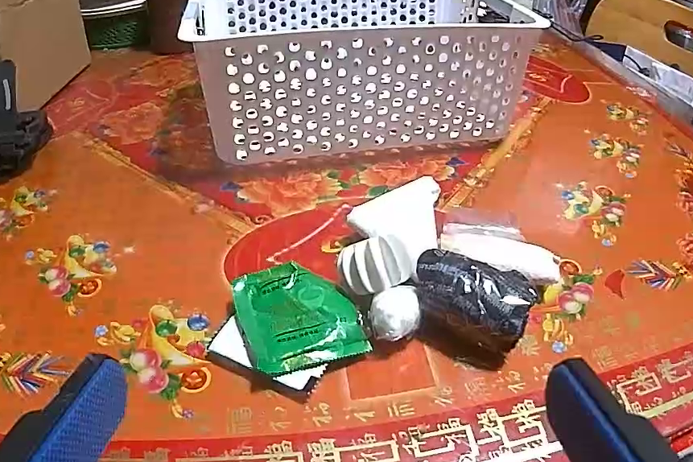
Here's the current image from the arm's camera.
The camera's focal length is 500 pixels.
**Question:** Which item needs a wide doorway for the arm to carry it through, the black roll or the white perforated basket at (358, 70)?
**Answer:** the white perforated basket

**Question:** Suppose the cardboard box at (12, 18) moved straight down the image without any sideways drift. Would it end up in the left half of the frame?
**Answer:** yes

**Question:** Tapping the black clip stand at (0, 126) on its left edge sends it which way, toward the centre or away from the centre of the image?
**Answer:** toward the centre

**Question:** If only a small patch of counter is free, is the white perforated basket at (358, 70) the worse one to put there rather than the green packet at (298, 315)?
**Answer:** yes

